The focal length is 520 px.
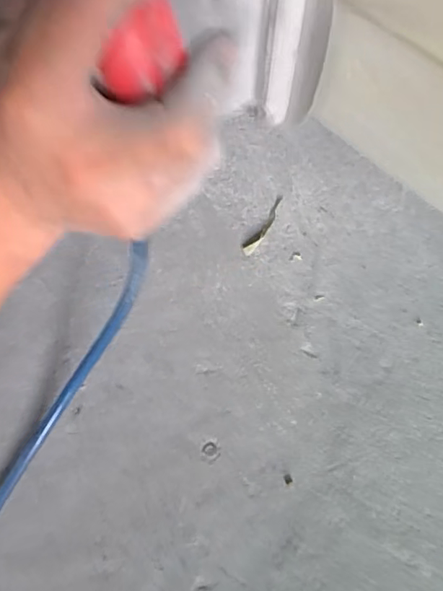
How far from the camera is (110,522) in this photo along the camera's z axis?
0.488 metres

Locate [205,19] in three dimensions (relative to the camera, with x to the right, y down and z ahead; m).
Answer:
(-0.005, -0.101, 0.209)

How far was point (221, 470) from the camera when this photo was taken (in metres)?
0.503

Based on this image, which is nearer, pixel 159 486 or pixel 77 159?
pixel 77 159

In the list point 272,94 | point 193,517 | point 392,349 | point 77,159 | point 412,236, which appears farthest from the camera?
point 412,236

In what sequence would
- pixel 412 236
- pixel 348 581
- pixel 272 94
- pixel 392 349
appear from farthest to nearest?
pixel 412 236 > pixel 392 349 > pixel 348 581 > pixel 272 94

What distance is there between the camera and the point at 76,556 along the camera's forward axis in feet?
1.560

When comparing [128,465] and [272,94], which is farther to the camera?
[128,465]

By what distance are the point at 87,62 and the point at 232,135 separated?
52.6 centimetres

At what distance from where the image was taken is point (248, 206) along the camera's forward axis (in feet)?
2.099

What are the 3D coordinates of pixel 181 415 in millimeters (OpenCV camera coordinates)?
(-40, 126, 534)

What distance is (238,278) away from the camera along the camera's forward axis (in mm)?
600

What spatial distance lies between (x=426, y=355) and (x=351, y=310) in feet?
0.303

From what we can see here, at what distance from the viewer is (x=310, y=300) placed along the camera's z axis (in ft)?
1.903

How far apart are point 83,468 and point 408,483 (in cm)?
31.8

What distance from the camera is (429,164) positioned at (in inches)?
9.12

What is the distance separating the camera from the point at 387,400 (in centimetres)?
51.7

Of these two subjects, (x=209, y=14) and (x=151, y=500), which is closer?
(x=209, y=14)

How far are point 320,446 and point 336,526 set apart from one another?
0.252 ft

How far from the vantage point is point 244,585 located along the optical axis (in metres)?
0.450

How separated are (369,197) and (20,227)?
46.6 centimetres

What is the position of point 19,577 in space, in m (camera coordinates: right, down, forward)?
(-0.184, 0.261, 0.473)

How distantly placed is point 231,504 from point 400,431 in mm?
182
